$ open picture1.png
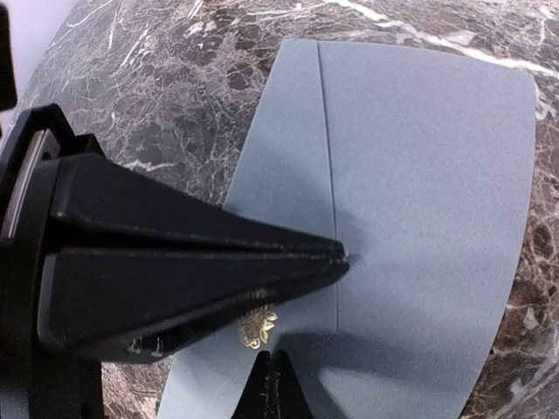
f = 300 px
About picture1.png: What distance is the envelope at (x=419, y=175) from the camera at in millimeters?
88
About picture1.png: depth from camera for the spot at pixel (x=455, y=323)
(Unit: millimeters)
74
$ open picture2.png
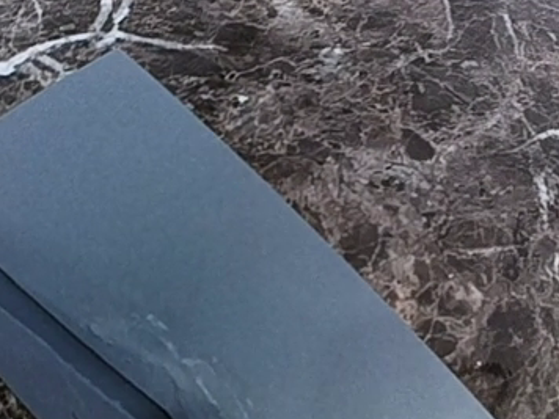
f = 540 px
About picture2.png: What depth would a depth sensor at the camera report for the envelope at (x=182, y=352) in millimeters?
154
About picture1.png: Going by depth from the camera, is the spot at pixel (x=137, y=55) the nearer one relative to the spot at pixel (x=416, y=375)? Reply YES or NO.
NO.
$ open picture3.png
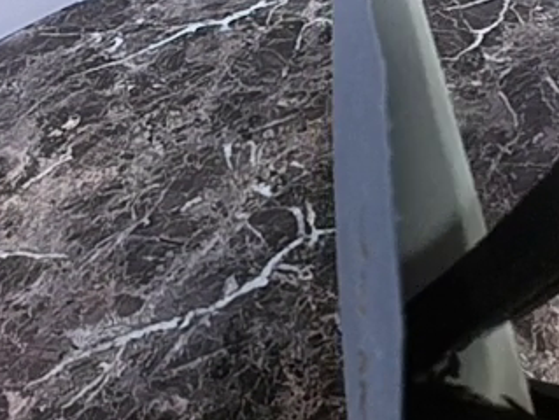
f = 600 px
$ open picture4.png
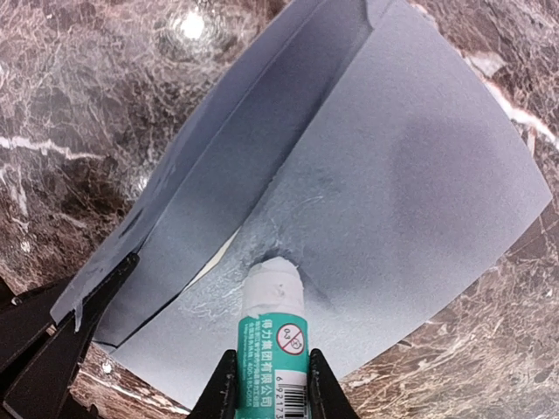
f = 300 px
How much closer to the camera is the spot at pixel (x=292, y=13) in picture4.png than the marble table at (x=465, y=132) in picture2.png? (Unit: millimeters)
171
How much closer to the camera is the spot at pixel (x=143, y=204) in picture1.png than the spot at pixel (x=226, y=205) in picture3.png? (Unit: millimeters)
313
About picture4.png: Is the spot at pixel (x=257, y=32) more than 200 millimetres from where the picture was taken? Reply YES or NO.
NO.
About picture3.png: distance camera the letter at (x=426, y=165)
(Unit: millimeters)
105
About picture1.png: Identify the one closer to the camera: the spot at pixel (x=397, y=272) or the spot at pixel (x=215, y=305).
spot at pixel (x=215, y=305)
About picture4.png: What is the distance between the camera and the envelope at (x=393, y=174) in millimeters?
89
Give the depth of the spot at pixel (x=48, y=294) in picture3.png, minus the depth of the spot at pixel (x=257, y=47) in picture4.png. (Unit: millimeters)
254
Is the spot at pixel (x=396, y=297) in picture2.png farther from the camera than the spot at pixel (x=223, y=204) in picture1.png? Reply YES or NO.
YES.
